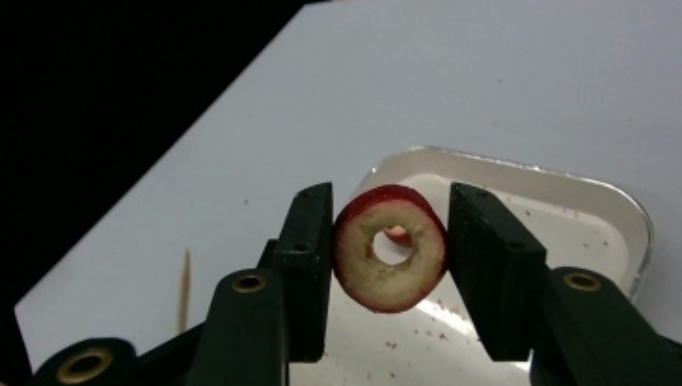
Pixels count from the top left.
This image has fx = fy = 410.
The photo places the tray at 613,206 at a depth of 0.168 m.
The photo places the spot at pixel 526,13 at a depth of 0.301 m.
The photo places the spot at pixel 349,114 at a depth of 0.343 m.
